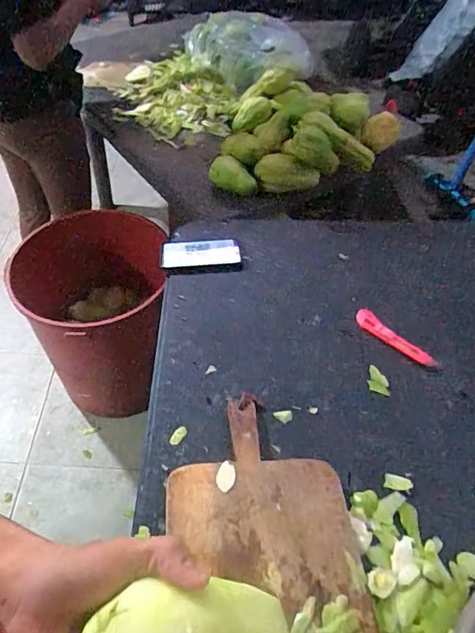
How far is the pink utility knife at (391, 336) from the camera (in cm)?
79.4
